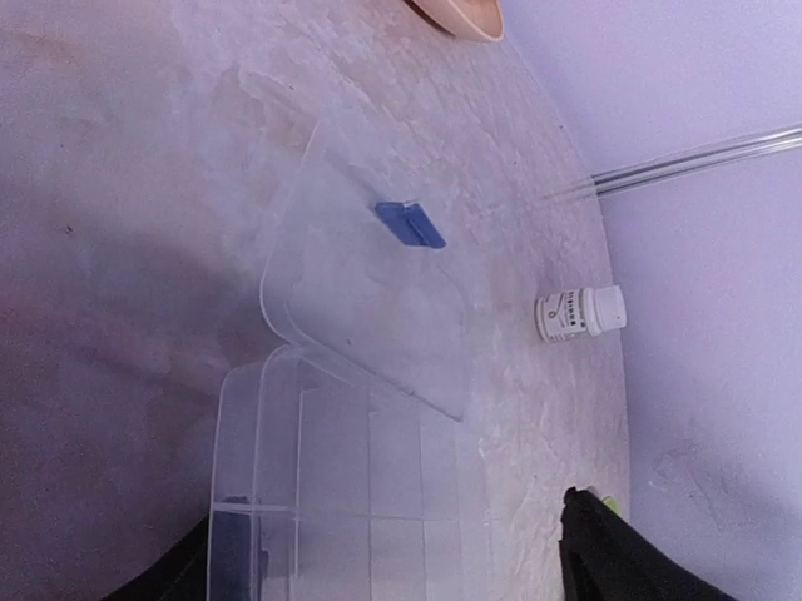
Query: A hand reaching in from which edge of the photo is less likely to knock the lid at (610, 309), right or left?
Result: Left.
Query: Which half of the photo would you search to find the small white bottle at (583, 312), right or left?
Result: Right.
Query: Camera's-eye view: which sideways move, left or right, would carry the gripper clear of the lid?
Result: Left.
